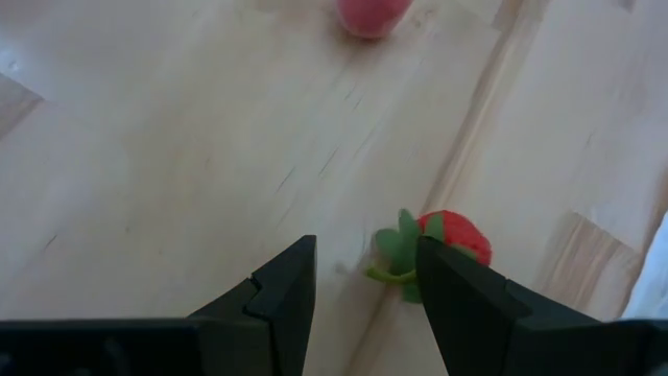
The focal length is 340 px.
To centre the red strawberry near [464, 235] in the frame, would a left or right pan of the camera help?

right

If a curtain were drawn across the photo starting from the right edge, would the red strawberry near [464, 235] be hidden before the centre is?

yes

